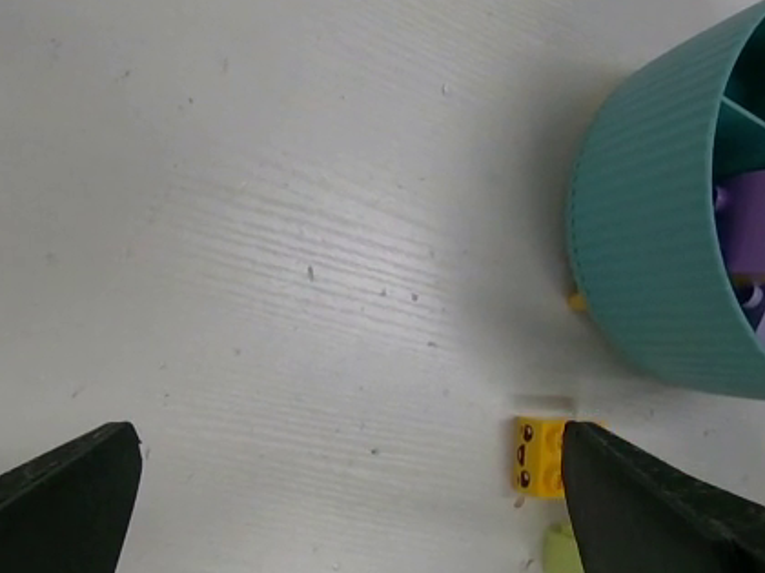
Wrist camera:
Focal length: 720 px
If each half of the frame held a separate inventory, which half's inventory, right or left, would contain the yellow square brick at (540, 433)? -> Right.
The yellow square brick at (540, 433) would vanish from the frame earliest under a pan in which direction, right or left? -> Left.
